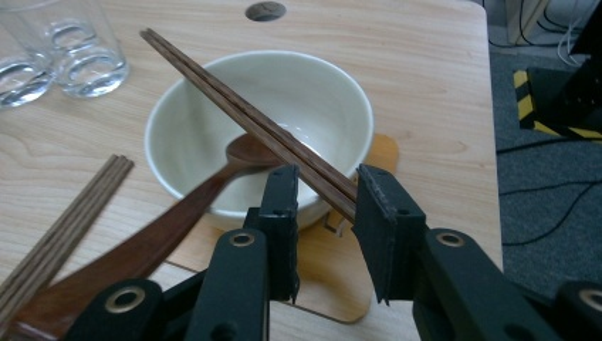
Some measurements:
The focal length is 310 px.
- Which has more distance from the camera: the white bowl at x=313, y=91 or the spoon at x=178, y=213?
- The white bowl is the farther one.
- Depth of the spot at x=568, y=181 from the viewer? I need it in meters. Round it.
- About 0.91 meters from the camera.
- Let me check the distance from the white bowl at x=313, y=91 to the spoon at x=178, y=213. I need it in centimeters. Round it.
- Somewhere around 14 centimeters.
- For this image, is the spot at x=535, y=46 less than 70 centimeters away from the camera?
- nope
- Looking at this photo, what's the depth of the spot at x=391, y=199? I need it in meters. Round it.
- I'd estimate 0.08 meters.
